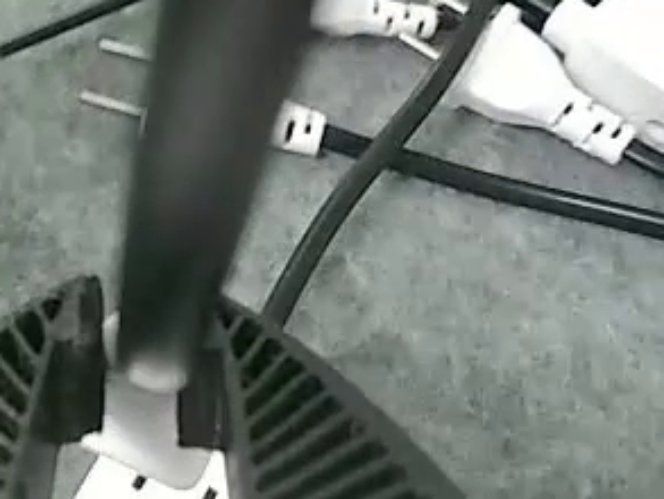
What depth does the camera see the plug seen at (513, 71) at?
(A) 33.1 cm (B) 21.5 cm

(B) 21.5 cm

From this vantage point, how far off is pixel (1, 273)?
(A) 20.7 cm (B) 82.2 cm (C) 163.9 cm (D) 41.3 cm

(A) 20.7 cm

i need the depth for pixel (522, 116)
(A) 40.1 cm (B) 21.8 cm (C) 11.8 cm

(B) 21.8 cm

How far apart are the plug seen at (513, 71) and pixel (617, 295) in real space, point to point?
(A) 3.1 cm (B) 5.0 cm

(B) 5.0 cm

